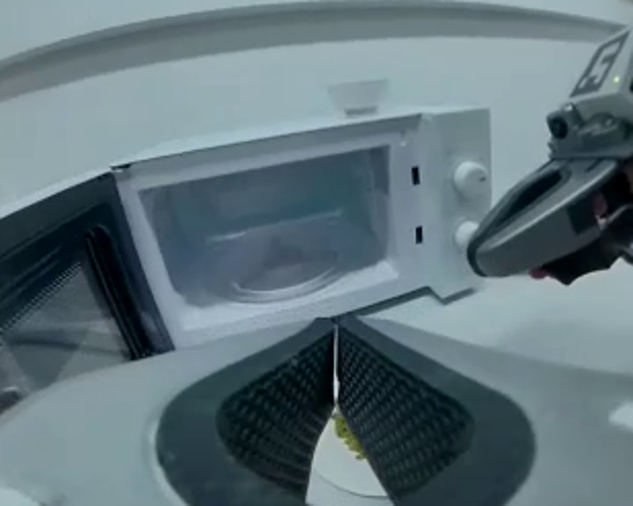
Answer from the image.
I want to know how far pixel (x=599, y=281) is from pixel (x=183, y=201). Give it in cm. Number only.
69
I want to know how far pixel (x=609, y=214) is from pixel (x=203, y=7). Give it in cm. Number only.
141
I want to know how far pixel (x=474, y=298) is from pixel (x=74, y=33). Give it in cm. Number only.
163
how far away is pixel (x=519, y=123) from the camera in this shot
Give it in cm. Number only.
157
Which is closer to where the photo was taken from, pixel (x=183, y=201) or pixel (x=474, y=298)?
pixel (x=474, y=298)
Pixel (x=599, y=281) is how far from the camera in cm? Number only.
36
